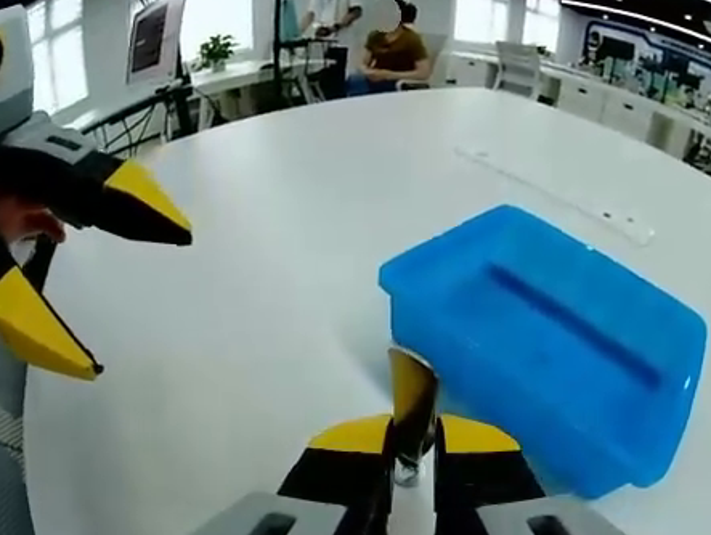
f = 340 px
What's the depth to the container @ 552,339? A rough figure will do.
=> Its depth is about 19 centimeters.
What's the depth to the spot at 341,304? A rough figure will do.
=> Its depth is about 23 centimeters.
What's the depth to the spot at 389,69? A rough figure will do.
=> Its depth is about 176 centimeters.
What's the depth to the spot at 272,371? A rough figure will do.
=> Its depth is about 19 centimeters.
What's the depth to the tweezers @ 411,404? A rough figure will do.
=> Its depth is about 9 centimeters.
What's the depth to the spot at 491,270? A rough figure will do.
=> Its depth is about 23 centimeters.
